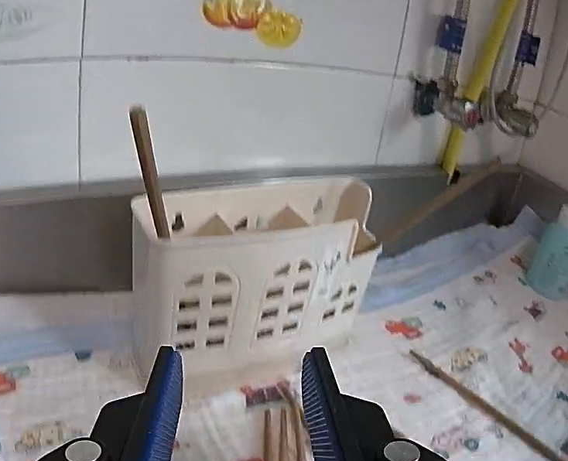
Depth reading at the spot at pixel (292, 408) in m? I'd say 0.350 metres.
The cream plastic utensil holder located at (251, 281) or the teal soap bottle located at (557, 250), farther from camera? The teal soap bottle is further away.
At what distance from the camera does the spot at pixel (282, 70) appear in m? I'd estimate 0.433 metres.
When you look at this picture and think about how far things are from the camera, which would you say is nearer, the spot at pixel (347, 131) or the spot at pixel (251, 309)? That would be the spot at pixel (251, 309).
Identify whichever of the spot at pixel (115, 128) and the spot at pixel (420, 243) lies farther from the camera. Probably the spot at pixel (420, 243).
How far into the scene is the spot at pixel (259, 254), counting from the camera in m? Its depth is about 0.303 metres.
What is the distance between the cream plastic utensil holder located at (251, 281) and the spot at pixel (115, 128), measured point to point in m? About 0.183 metres apart.
